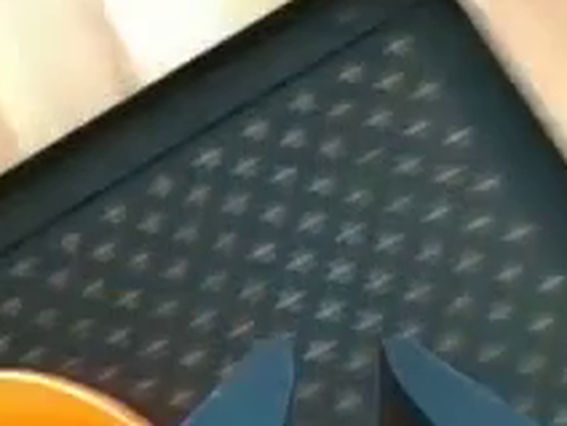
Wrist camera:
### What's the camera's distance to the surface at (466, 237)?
23.9 cm

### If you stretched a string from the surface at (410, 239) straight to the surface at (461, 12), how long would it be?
6.8 cm

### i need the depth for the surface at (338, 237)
24.4 cm

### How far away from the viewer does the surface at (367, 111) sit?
24.9 cm

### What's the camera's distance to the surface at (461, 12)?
25.2 cm

